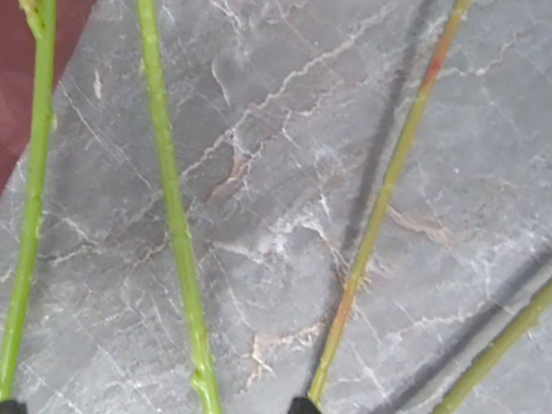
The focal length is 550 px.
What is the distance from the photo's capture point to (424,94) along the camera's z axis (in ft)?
0.556

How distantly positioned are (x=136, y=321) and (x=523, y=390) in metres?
0.112

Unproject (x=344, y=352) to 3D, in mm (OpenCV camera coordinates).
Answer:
(17, 38, 173)

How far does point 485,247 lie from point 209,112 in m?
0.089

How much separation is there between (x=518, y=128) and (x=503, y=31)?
0.028 m

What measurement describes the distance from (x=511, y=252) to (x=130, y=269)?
0.366ft

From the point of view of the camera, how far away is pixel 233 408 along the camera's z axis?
16.7cm

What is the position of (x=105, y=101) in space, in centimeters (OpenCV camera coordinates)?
(-5.1, -3.0, 15.6)

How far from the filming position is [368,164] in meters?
0.172

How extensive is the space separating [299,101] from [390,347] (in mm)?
72

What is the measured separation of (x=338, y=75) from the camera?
0.555 feet

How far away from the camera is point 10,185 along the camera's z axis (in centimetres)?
15.1

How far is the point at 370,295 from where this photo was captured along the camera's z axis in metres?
0.174

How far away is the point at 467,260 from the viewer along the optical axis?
7.03 inches

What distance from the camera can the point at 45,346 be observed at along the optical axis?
155mm

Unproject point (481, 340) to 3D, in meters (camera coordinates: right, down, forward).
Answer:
(0.056, 0.034, 0.180)

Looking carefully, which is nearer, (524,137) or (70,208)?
(70,208)

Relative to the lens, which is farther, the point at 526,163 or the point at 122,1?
the point at 526,163

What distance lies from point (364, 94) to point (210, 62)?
4.7cm

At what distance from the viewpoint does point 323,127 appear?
0.169 metres

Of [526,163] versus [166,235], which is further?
[526,163]
